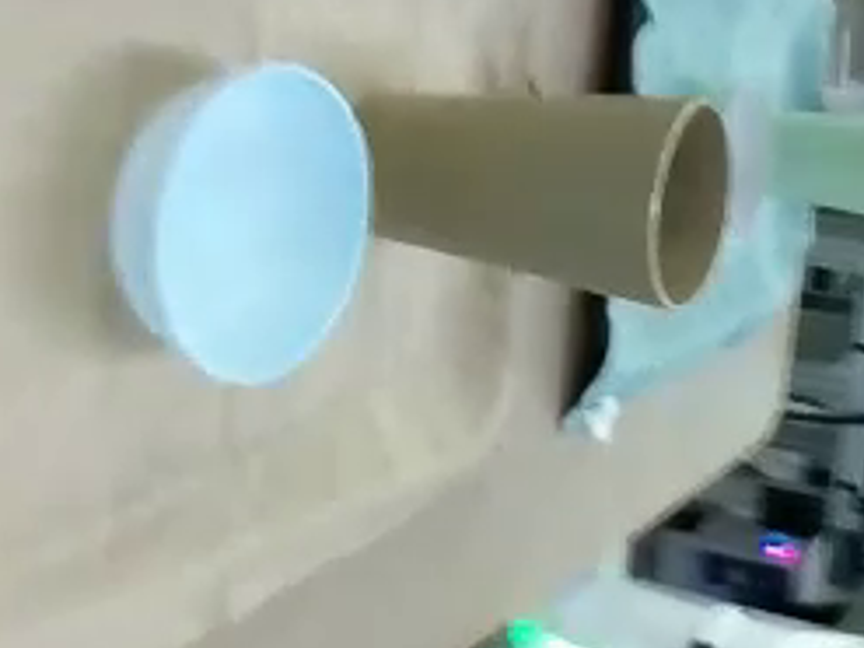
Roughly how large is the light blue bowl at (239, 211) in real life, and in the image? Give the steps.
Real size ≈ 11.0 cm
Edge pixels: (241, 71), (241, 383)
Size in pixels = 383 − 71 = 312 px
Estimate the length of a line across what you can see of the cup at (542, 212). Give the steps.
Real size ≈ 7.0 cm
Edge pixels: (542, 99), (542, 274)
Size in pixels = 274 − 99 = 175 px
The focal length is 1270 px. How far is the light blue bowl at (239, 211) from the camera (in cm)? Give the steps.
Depth = focal length × real size / size in pixels = 1270 × 11.0 / 312 = 44.8 cm
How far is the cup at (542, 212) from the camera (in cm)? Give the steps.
Depth = focal length × real size / size in pixels = 1270 × 7.0 / 175 = 50.8 cm
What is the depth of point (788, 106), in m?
1.097
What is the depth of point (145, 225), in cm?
39.7
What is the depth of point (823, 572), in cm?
358.1
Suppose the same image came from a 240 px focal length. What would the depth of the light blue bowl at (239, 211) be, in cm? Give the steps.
Depth = focal length × real size / size in pixels = 240 × 11.0 / 312 = 8.5 cm
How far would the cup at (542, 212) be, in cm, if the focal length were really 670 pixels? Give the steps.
Depth = focal length × real size / size in pixels = 670 × 7.0 / 175 = 26.8 cm
